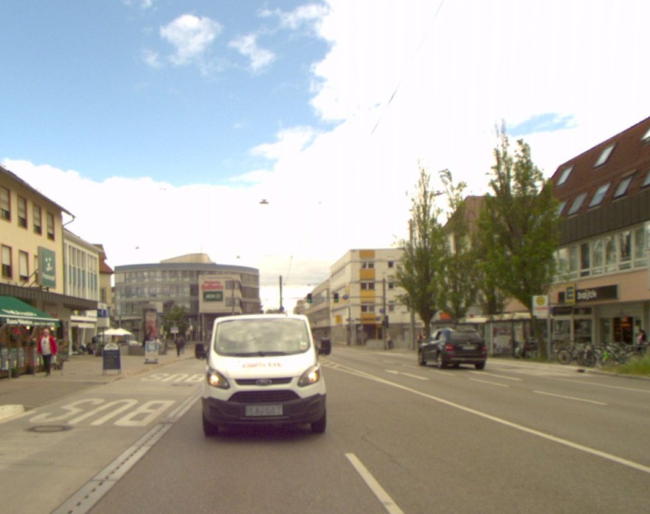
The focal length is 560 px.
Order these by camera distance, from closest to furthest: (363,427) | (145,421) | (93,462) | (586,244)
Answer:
1. (93,462)
2. (363,427)
3. (145,421)
4. (586,244)

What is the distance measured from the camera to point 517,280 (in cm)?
3371

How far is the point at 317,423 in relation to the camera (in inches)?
356

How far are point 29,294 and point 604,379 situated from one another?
24.0m

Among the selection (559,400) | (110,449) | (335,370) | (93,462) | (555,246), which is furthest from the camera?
(555,246)

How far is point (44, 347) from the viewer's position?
62.5 feet

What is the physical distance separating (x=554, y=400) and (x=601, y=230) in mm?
24422

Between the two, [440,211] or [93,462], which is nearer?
[93,462]

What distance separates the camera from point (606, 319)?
38.1 m

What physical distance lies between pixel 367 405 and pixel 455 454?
16.9 ft

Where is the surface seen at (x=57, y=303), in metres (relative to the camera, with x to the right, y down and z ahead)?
(-16.56, 2.87, 32.54)

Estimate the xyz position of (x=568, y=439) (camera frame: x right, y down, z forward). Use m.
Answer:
(3.53, 2.73, 8.45)

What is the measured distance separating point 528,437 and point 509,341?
98.3ft

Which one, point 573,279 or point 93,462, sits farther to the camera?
point 573,279

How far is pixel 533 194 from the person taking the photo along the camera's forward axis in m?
32.5

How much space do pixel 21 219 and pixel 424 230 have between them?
3397 centimetres

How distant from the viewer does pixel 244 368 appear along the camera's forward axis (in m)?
8.84

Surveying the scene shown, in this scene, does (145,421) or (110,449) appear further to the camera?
(145,421)

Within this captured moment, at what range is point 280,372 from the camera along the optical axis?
28.6 feet

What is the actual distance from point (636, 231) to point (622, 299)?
365 centimetres

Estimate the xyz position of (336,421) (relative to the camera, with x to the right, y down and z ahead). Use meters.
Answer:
(0.18, 3.17, 10.45)

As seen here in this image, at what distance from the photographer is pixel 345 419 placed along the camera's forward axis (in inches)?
425

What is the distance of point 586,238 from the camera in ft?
121
